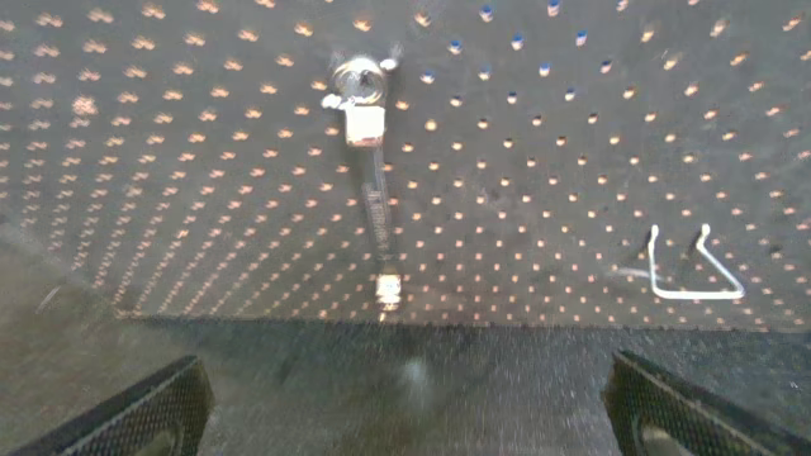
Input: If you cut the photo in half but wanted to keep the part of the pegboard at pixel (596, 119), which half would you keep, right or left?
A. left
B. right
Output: B
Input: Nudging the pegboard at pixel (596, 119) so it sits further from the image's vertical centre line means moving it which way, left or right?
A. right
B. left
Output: A
